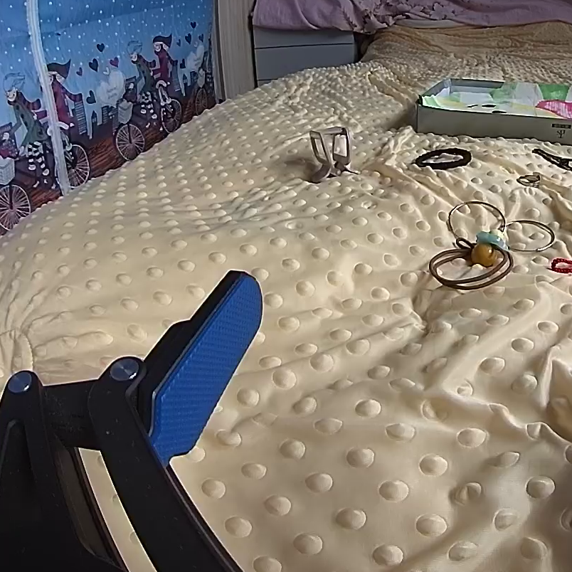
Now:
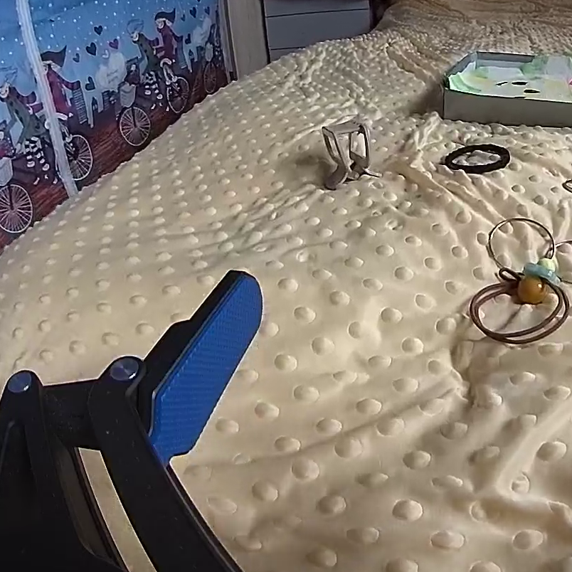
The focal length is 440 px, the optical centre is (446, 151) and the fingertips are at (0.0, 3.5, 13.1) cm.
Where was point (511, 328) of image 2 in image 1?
[462, 278]
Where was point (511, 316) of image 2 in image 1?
[464, 273]
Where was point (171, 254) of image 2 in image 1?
[178, 222]
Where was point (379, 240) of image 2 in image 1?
[355, 214]
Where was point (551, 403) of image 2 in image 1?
[491, 327]
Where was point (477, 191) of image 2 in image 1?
[440, 181]
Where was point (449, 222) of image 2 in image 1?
[415, 203]
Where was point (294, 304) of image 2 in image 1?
[283, 257]
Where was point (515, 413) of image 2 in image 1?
[461, 335]
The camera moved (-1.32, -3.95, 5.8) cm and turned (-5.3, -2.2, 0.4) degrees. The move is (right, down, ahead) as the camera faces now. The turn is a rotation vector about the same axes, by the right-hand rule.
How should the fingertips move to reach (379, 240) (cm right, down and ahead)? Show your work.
Same point in image 1: (355, 214)
Lens distortion: small
Without the rotation = (355, 214) rotated by (5.3, 2.2, -0.4) degrees = (374, 173)
Disparity in y = 173 − 240 = -67 px
Pixels from centre = 173 − 151 = 22 px
Depth = (focal length × move down − pixels from centre × move ahead) ÷ disparity = (440 × (-3.95) − 22 × 5.8) ÷ (-67) = (-1738 − 127.6) ÷ (-67) = -1865.6 ÷ (-67) = 27.8 cm
Right of the camera ≈ -4.4 cm
Down from the camera ≈ 5.8 cm
Offset = (right, down, depth) − fingertips = (-4.4, 5.8, 27.8) − (0.0, 3.5, 13.1) = (-4.4, 2.3, 14.7) cm
Between the fingers? no
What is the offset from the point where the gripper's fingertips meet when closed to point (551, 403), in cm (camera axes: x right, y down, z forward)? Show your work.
Same point in image 1: (491, 327)
Lens distortion: too large to triangulate
Depth ≈ 17.0 cm
Right of the camera ≈ 4.7 cm
Down from the camera ≈ 11.3 cm
Offset = (right, down, depth) − fingertips = (4.7, 11.3, 17.0) − (0.0, 3.5, 13.1) = (4.7, 7.8, 3.9) cm
Between the fingers? no
